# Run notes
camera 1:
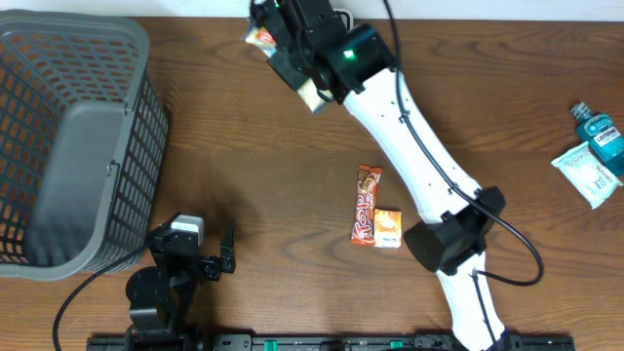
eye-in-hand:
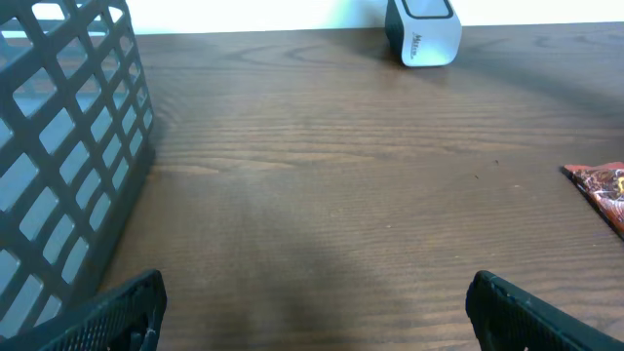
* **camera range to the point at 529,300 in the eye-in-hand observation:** 7.3 centimetres
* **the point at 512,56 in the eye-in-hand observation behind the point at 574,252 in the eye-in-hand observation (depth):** 24.9 centimetres
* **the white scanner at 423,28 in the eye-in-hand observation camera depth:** 43.0 centimetres
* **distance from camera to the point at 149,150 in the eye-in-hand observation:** 30.4 centimetres
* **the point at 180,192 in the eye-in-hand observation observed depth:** 29.0 centimetres
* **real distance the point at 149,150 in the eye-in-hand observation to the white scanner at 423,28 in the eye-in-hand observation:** 37.6 centimetres
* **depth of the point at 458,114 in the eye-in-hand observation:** 38.9 centimetres
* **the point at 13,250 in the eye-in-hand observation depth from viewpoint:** 13.8 centimetres
